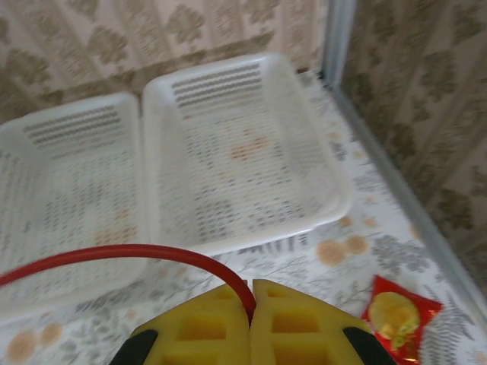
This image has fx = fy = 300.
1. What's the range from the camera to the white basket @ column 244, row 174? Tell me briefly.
Estimated at 52.6 cm.
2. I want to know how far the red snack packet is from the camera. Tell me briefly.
It's about 37.1 cm away.
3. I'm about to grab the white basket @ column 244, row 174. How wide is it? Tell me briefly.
It measures about 25.8 cm.
